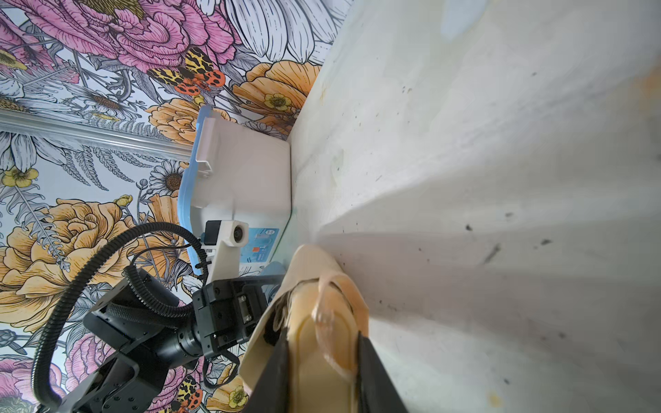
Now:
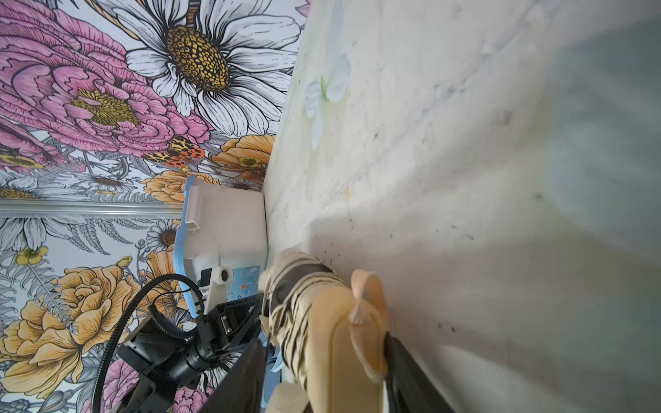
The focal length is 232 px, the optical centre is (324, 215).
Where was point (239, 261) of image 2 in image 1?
[256, 218]
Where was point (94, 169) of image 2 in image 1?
[89, 82]
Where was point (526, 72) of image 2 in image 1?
out of view
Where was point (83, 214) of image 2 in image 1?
[79, 140]
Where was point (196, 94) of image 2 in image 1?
out of view
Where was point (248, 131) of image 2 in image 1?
[285, 54]
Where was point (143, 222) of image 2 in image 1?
[146, 160]
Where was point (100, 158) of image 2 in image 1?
[95, 66]
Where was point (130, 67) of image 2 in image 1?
out of view
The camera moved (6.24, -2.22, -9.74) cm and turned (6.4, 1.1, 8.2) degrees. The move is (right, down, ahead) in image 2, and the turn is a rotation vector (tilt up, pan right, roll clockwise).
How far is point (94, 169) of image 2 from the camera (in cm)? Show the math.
Same point in image 1: (89, 82)
Lens distortion: small, but non-square pixels can throw off triangulation
Depth ~ 59.2 cm
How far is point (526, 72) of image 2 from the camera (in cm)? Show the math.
Same point in image 1: out of view, so can't triangulate
Depth ~ 6.8 cm
